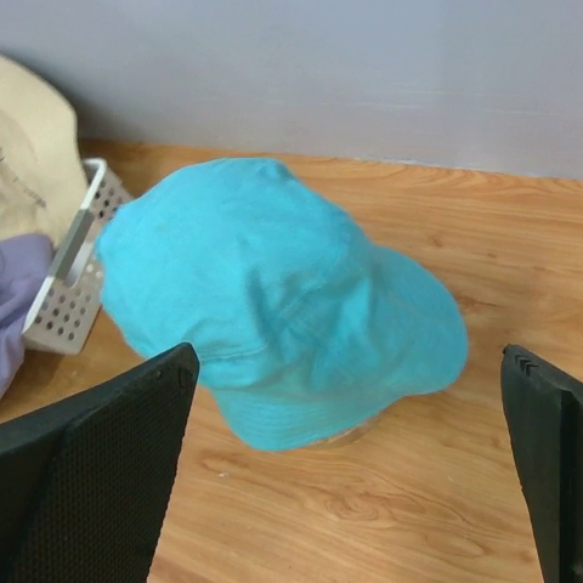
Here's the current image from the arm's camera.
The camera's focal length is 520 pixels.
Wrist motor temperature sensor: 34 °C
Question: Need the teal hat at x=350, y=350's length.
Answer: 19.9 cm.

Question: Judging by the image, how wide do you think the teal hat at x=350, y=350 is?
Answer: 12.1 cm.

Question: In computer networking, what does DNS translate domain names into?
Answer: IP addresses

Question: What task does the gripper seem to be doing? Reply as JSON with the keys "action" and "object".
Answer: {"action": "reaching to pick up or place", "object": "cap"}

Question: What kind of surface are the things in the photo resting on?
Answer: A wood-grain surface

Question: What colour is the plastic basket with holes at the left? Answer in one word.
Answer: White

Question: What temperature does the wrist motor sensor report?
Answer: The wrist motor sensor reports 34 °C.

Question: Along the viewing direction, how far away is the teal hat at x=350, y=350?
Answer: 30.0 cm.

